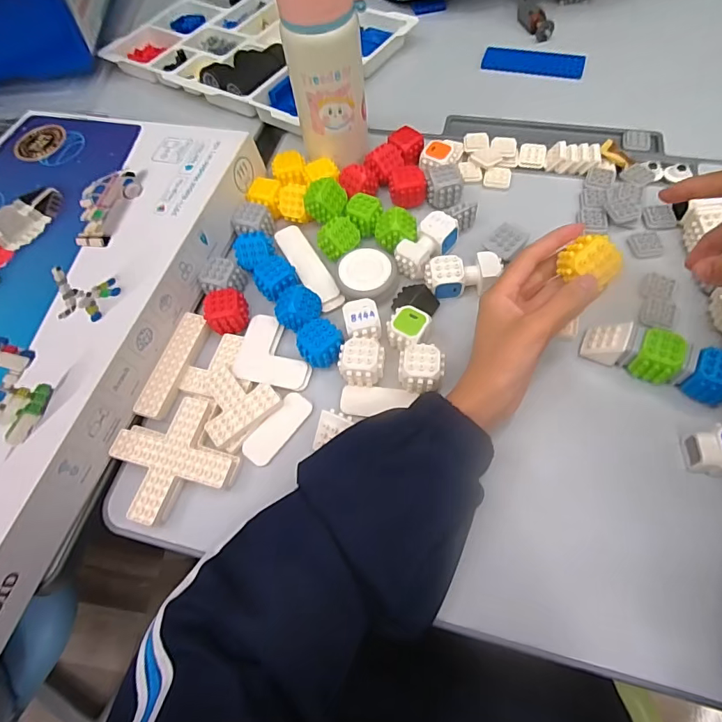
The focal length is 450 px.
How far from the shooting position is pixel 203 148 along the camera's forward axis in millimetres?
465

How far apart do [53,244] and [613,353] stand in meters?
0.509

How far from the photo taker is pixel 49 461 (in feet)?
1.045

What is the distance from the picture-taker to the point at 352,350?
14.76 inches

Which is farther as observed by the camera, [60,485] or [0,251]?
[0,251]

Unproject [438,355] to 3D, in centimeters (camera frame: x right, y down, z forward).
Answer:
(6.3, -0.5, 37.0)

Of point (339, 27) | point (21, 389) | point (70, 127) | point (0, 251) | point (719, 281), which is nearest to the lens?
point (719, 281)

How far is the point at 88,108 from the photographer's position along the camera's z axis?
628 millimetres

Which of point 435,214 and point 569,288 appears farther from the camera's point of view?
point 435,214

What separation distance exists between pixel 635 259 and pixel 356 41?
0.331m

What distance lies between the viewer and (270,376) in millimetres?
393

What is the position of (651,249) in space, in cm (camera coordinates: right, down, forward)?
(27.8, -10.7, 43.1)

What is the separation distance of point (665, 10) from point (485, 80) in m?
0.304

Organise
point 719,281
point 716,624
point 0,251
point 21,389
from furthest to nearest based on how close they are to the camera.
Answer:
point 0,251, point 21,389, point 716,624, point 719,281

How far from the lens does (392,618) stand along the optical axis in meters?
0.291

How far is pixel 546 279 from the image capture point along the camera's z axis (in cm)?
36.0

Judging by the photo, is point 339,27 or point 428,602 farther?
point 339,27

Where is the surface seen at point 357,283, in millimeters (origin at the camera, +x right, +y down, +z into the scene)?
(-4, -71, 419)

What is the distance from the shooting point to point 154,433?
37.9 centimetres

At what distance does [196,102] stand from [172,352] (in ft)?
1.287

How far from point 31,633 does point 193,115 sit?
663 mm

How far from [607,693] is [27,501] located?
1.764 feet

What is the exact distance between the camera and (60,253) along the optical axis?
41.7 centimetres
